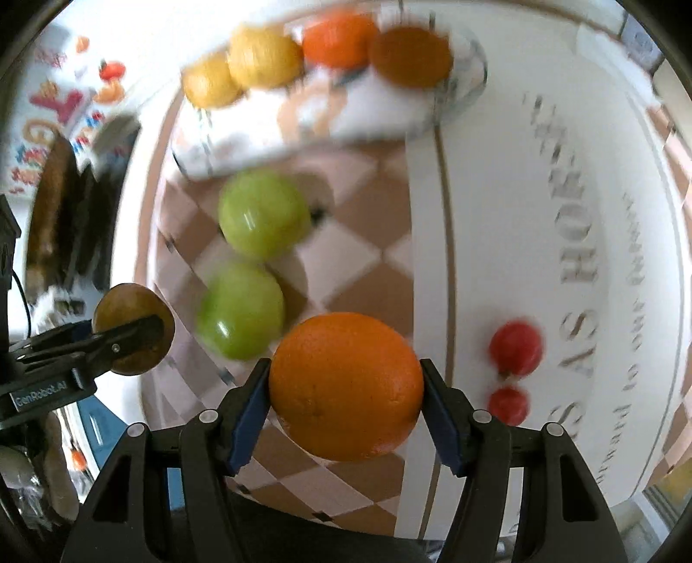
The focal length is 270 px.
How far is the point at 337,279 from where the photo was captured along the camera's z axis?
16.5 cm

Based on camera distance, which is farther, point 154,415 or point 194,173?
point 154,415

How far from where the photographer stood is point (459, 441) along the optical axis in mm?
61

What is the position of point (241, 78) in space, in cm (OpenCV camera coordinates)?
(-7.9, -16.6, 14.4)

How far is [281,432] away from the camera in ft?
0.584

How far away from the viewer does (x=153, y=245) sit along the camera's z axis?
0.769ft

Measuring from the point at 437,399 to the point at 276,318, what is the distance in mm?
99

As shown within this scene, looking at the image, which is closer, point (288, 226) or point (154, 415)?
point (288, 226)

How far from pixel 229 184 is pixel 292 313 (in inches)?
4.92

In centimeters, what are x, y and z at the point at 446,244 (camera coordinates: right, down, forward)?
(5.9, -2.9, 14.5)

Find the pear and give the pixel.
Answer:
[128,305]

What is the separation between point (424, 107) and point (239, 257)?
17.0cm

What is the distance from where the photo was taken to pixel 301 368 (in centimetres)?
9.0

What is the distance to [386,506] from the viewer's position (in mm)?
150

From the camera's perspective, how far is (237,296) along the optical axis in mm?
139

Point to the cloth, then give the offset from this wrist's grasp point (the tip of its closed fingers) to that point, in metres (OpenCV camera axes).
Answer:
(519,216), offset (0.103, -0.083, 0.001)

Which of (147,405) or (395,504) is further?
(147,405)

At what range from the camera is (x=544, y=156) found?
121 mm

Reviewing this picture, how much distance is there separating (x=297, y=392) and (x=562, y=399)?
0.521 feet
